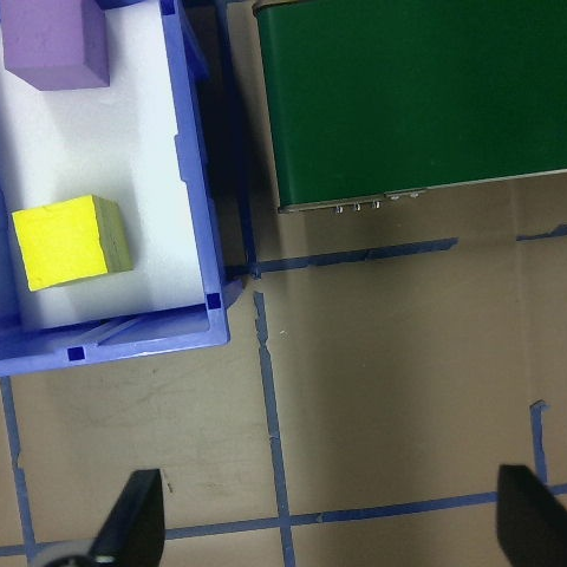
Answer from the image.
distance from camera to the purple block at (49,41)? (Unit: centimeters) About 39.8 cm.
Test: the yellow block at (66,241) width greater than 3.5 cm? Yes.
